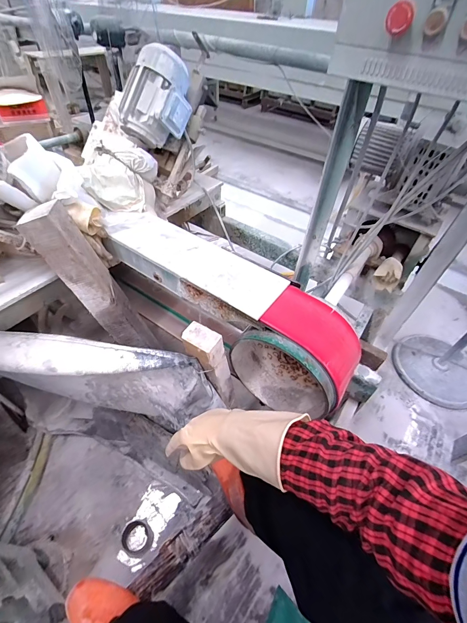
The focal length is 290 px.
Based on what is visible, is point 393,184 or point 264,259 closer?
point 393,184

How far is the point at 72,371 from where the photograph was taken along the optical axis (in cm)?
64.5

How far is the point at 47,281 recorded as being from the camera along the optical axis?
74.4 cm

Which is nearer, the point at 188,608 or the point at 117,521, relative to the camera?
the point at 188,608

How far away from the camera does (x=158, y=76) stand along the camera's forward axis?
0.788m

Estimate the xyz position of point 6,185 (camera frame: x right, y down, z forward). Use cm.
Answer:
(-46.9, -26.1, 60.3)

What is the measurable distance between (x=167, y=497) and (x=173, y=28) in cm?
244.0

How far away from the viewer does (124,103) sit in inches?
31.87

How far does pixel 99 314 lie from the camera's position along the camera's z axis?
0.809m

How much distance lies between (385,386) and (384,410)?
11.6 cm

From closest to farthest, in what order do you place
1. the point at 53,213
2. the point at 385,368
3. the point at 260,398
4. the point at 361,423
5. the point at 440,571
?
the point at 440,571
the point at 53,213
the point at 260,398
the point at 361,423
the point at 385,368

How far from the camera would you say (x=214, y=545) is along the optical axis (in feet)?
3.042

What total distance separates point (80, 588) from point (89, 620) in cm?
5.6

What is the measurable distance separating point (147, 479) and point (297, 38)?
6.672 feet

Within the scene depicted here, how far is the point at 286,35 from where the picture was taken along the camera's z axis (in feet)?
4.692

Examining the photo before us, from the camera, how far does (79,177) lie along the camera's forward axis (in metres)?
0.736

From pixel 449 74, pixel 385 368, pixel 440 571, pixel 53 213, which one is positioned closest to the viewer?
pixel 440 571

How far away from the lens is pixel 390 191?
93.5cm

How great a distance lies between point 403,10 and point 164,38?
1.982 metres

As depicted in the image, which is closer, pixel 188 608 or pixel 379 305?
pixel 188 608

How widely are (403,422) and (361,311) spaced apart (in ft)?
1.658

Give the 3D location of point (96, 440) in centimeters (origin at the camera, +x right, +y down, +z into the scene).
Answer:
(-51.8, 48.8, 110.5)

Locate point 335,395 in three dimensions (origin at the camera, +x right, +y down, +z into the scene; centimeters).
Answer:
(20.8, 17.1, 59.7)
